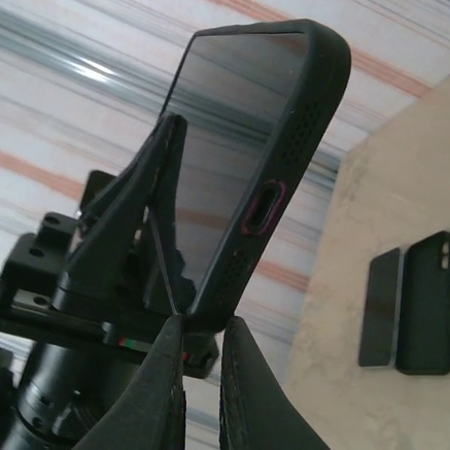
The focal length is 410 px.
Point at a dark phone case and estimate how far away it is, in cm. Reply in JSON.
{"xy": [427, 296], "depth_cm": 42.9}
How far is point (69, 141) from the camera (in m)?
0.809
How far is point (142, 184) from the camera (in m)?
0.161
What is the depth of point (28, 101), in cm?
81.6
